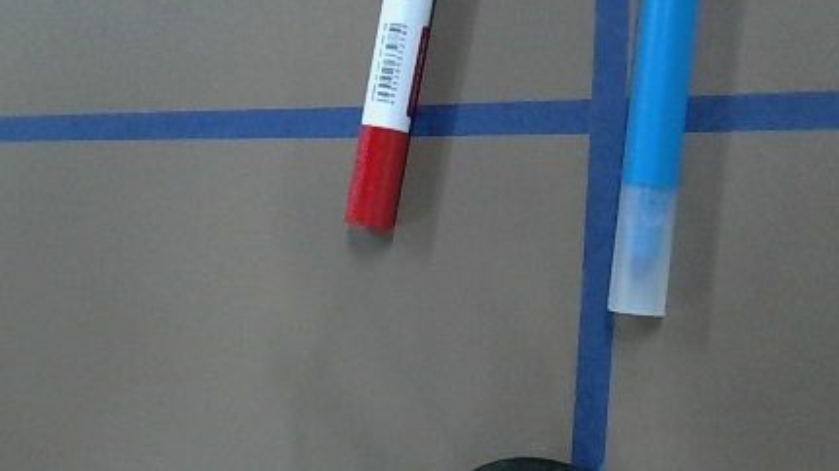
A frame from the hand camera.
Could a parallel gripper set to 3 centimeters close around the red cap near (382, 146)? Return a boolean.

True

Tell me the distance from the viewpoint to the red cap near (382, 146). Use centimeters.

Roughly 27.5 centimeters.

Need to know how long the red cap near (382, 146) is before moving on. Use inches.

Roughly 1.2 inches.

